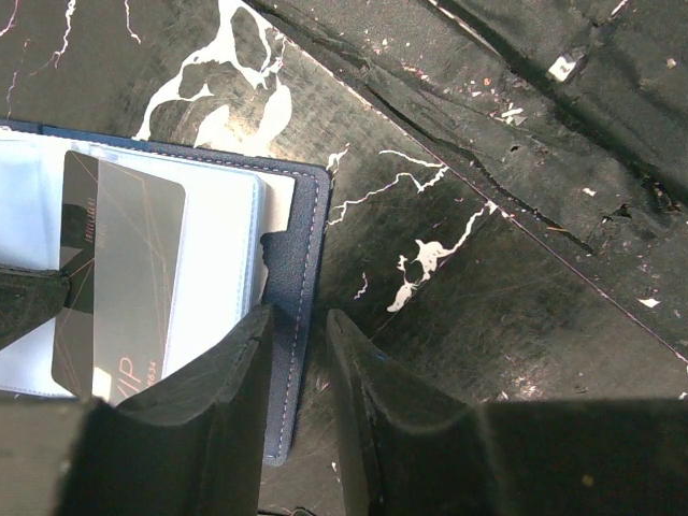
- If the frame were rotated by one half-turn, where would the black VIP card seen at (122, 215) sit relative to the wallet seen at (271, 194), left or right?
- Right
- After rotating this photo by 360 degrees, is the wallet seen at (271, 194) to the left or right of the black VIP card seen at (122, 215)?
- Right
